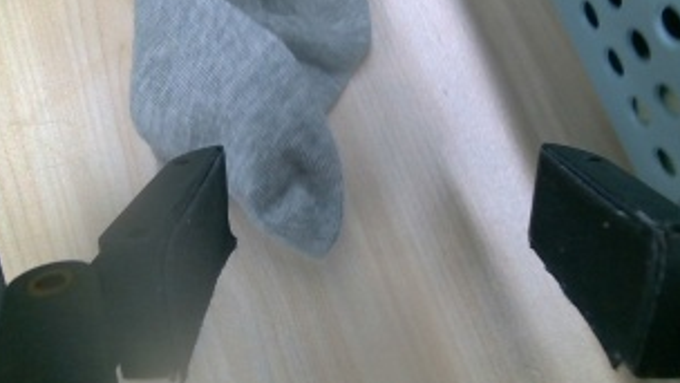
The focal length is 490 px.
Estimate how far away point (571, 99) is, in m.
0.158
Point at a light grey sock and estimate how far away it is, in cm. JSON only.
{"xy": [253, 32], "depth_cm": 14.0}
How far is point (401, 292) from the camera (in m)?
0.159
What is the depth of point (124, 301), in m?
0.065
